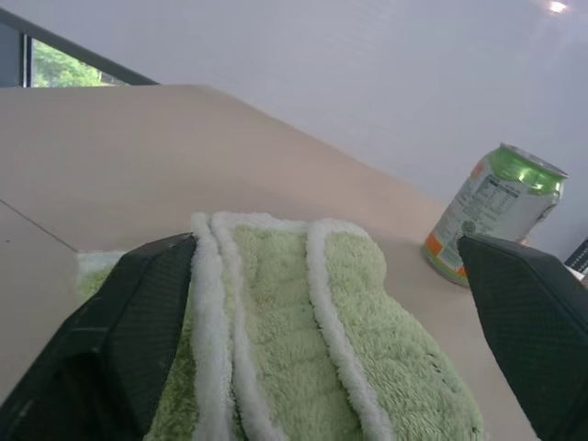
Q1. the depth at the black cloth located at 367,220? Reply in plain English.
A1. I don't see the black cloth anywhere in the frame.

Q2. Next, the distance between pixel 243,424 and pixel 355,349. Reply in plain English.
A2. Roughly 4.4 cm in a straight line.

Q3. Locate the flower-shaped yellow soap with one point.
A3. This photo doesn't show any flower-shaped yellow soap.

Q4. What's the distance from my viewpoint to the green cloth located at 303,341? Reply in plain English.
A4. It's 11.1 cm away.

